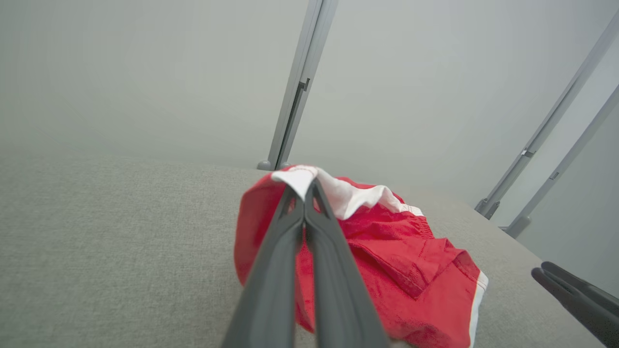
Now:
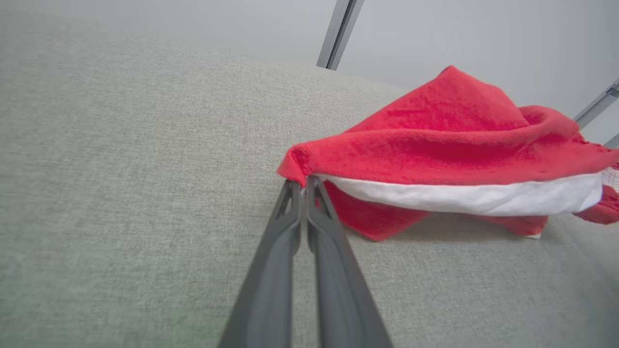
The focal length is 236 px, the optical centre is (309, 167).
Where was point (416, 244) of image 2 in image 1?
out of view
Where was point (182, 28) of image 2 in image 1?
[132, 132]
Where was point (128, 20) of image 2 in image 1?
[75, 126]
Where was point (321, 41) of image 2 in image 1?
[271, 135]
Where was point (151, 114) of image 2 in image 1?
[73, 292]
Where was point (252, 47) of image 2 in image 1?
[205, 144]
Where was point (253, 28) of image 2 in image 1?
[204, 128]
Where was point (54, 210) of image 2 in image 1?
out of view
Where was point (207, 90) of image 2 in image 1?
[139, 242]
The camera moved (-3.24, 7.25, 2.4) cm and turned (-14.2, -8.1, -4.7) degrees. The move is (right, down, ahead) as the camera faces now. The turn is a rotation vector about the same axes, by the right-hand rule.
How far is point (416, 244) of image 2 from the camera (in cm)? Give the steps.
Same point in image 1: out of view, so can't triangulate
Estimated depth ≈ 16.4 cm
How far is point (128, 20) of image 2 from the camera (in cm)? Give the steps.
Same point in image 1: (75, 126)
Lens distortion: too large to triangulate
Estimated depth ≈ 52.1 cm
